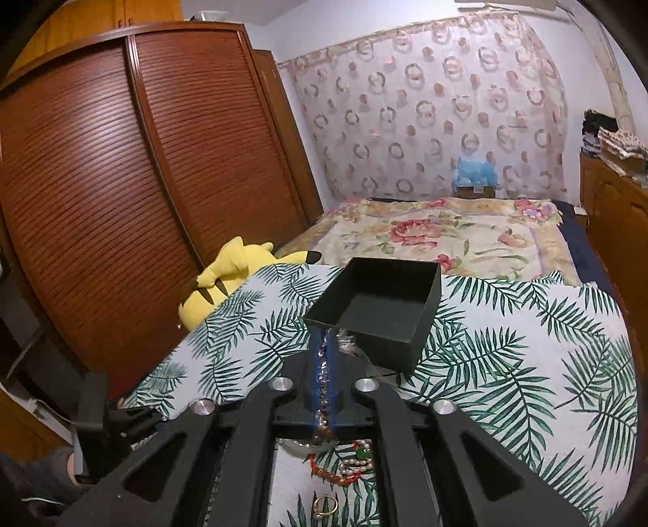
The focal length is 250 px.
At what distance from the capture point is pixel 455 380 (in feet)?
0.688

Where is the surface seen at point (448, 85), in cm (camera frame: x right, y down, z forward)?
(93.9, -140.6, 129.7)

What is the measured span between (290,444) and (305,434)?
18.4 centimetres

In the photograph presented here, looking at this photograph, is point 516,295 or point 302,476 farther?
point 516,295

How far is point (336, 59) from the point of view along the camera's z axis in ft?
5.078

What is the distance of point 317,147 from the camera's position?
2191mm

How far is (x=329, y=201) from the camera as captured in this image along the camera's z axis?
2499 millimetres

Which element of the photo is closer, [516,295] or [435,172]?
[516,295]

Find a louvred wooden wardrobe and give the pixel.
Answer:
(121, 194)

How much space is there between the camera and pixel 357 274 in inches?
14.09

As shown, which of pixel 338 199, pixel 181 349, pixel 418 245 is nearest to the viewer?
pixel 181 349

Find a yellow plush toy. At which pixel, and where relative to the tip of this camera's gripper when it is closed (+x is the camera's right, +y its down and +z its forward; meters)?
[227,279], offset (-0.314, -0.017, 0.650)

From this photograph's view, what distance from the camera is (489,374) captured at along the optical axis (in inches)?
7.71

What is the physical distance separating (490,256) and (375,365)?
2.547 ft

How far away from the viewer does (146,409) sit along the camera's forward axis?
0.770 feet

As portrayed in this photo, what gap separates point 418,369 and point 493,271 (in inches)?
26.15

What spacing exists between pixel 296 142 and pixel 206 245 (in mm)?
1606

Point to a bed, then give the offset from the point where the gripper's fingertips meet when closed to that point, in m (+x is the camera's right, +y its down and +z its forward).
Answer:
(445, 239), offset (0.518, -0.179, 0.830)

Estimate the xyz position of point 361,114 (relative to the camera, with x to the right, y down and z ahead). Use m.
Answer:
(0.329, -1.343, 1.781)

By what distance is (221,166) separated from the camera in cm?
101.3
